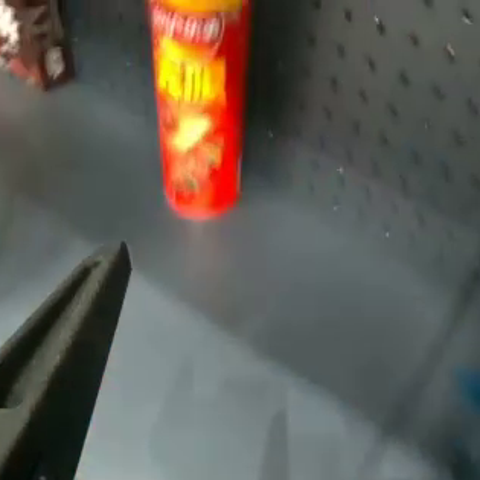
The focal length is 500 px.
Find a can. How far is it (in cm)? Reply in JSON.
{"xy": [201, 28], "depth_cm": 30.4}
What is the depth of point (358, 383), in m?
0.357
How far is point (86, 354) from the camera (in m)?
0.094
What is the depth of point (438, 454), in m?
0.330
